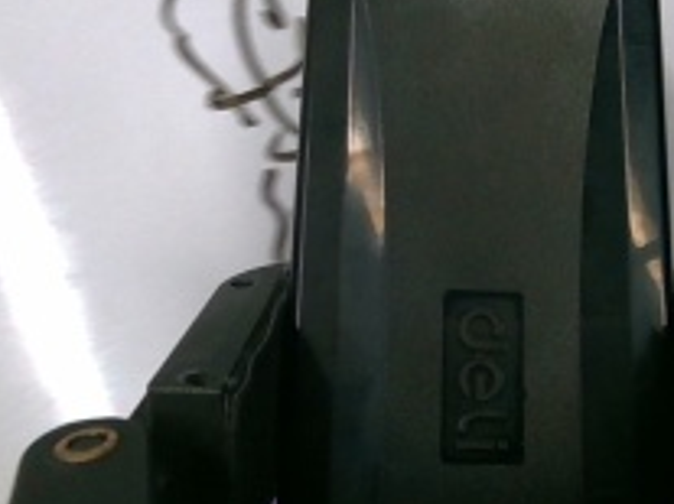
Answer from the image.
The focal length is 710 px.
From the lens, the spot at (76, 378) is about 4.6 in away.
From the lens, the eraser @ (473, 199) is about 3.2 in away.
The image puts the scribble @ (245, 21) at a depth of 5.1 in.
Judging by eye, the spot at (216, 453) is 2.5 in from the camera.
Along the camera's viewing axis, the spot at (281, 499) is 3.0 in out.
